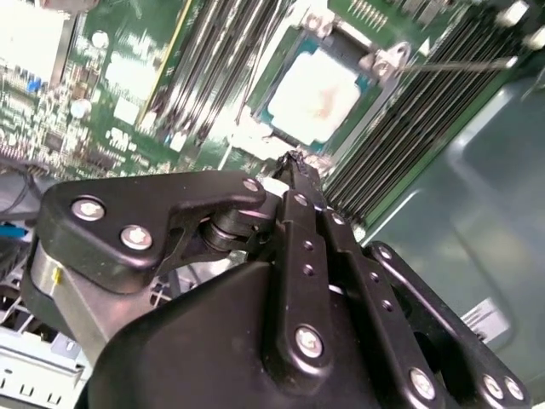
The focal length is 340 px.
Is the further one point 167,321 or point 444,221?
point 444,221

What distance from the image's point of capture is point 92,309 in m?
0.066

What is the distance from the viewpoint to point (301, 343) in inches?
2.48

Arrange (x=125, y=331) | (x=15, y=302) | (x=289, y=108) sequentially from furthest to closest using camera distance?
(x=15, y=302) → (x=289, y=108) → (x=125, y=331)

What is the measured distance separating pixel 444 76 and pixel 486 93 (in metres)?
0.030

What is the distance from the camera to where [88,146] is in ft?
0.744

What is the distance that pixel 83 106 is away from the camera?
0.681 ft

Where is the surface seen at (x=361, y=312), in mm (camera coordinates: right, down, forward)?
(23, 28, 86)

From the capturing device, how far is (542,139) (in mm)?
164

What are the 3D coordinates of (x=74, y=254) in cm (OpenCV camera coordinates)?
(-4.0, 1.1, 6.8)

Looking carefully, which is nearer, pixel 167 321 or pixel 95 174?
pixel 167 321

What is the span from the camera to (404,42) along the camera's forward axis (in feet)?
0.617

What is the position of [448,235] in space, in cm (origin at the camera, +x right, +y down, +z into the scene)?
(9.8, 1.9, 18.5)

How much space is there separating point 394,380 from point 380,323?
15 mm

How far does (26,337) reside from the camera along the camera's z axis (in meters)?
0.214

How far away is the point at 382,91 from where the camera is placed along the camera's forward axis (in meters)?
0.202

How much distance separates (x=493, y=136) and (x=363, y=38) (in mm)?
94

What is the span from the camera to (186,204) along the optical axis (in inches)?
3.65

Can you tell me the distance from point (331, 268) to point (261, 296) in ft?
0.120

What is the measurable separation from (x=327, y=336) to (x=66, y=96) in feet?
0.720

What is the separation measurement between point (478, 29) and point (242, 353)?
0.675 ft

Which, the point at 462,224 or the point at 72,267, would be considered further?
the point at 462,224

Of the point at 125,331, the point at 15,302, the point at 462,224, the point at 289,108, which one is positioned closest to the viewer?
the point at 125,331
